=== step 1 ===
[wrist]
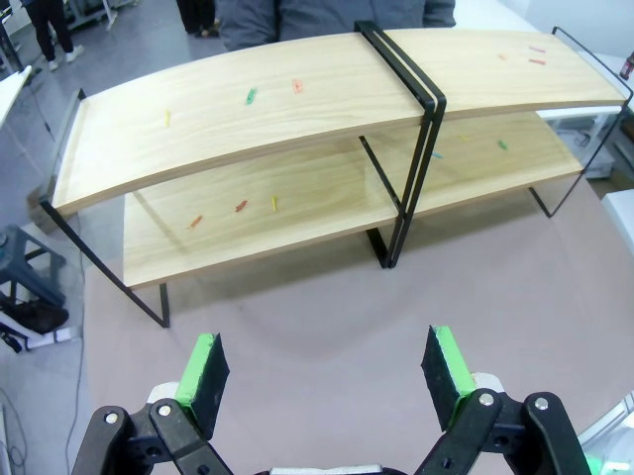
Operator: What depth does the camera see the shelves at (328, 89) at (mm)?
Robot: Its depth is about 364 millimeters.
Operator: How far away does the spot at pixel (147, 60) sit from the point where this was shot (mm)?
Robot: The depth is 2175 millimeters.
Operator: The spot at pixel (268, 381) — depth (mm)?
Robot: It's about 536 millimeters away.
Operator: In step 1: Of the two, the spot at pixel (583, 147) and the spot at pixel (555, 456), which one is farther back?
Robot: It would be the spot at pixel (583, 147).
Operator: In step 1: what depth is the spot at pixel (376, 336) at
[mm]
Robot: I'd estimate 569 millimeters.
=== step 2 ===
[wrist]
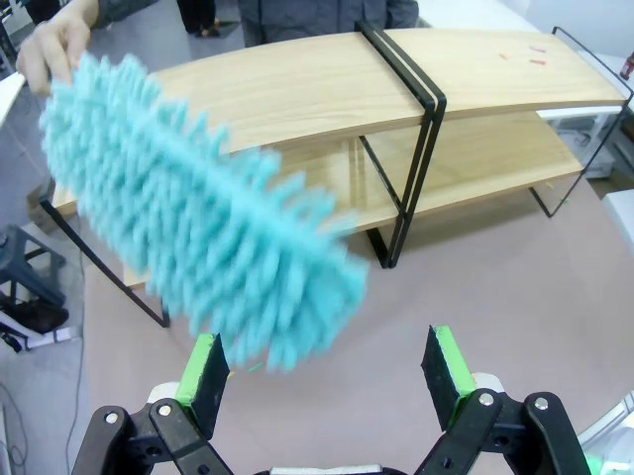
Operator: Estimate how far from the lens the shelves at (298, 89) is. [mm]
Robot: I'd say 365 millimeters.
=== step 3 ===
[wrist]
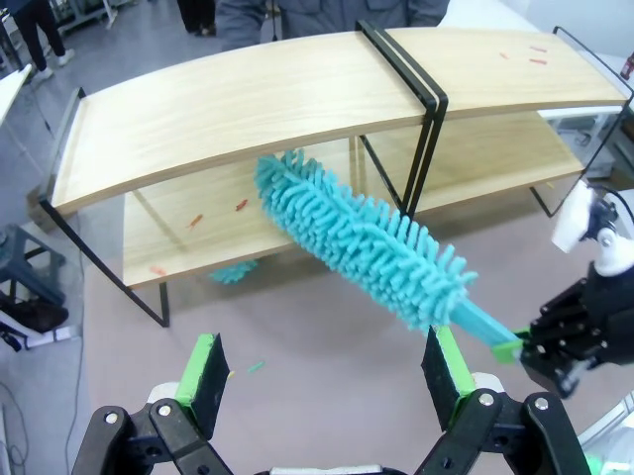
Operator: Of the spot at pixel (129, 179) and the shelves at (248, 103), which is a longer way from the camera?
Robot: The shelves at (248, 103), by depth.
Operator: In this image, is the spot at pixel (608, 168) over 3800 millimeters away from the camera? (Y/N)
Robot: N.
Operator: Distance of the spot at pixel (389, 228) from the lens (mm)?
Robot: Approximately 342 millimeters.
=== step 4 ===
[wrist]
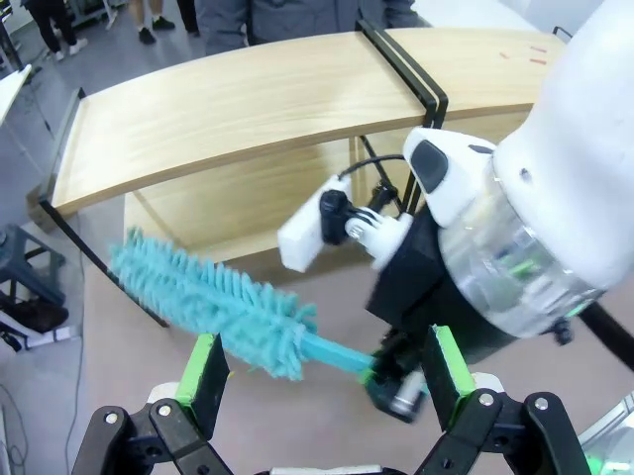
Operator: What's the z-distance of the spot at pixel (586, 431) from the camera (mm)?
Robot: Depth: 449 millimeters.
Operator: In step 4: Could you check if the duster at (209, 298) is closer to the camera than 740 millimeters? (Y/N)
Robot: Y.
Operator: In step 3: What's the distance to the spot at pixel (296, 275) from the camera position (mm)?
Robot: I'd say 625 millimeters.
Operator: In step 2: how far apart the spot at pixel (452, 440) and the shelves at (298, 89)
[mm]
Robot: Looks like 365 millimeters.
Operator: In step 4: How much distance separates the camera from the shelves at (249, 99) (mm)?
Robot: I'd say 357 millimeters.
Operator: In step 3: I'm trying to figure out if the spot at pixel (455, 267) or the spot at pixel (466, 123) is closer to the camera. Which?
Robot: The nearer one is the spot at pixel (455, 267).
